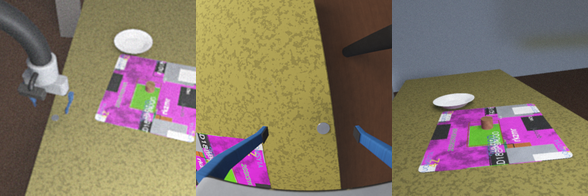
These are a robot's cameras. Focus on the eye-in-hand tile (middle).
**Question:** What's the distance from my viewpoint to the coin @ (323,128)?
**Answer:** ~259 mm.

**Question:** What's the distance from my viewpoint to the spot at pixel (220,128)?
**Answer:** ~288 mm.

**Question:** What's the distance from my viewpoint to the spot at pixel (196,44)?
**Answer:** ~252 mm.

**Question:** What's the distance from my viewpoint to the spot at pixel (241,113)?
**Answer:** ~273 mm.

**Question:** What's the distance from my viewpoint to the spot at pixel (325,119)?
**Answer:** ~257 mm.

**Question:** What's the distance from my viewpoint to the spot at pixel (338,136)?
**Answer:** ~1240 mm.

